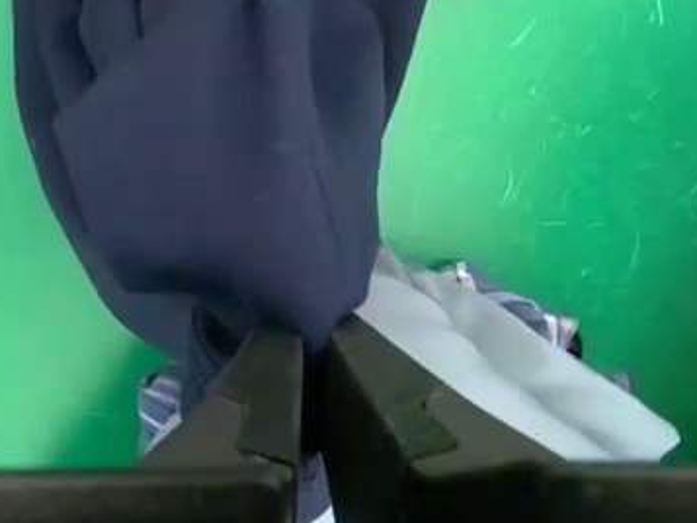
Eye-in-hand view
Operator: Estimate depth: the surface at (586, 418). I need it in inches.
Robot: 11.2
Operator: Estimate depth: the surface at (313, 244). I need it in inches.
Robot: 4.2
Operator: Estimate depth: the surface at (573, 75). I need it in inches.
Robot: 13.5
